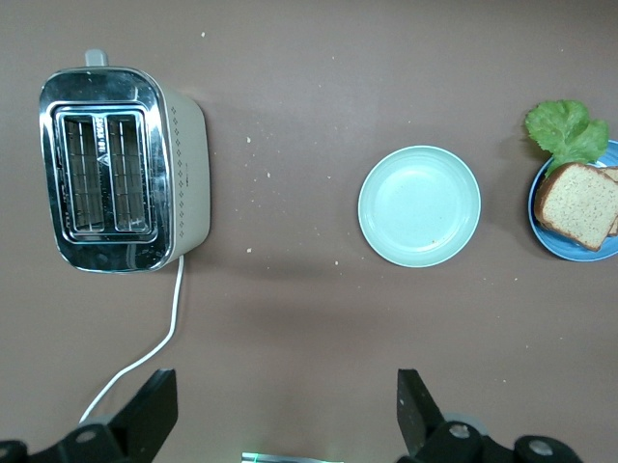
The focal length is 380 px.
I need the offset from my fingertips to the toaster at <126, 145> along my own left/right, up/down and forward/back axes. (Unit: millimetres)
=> Left: 226 mm / up: 150 mm / forward: 320 mm.
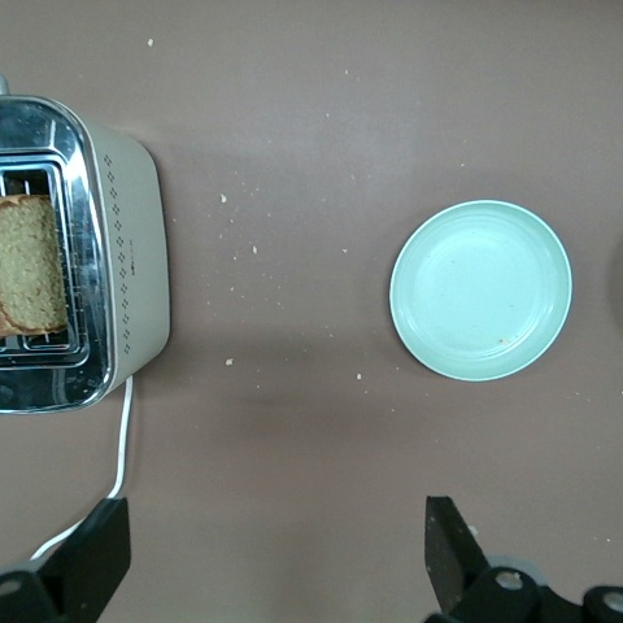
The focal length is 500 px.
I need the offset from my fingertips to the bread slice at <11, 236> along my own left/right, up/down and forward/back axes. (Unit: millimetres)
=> Left: 208 mm / up: 103 mm / forward: 208 mm.
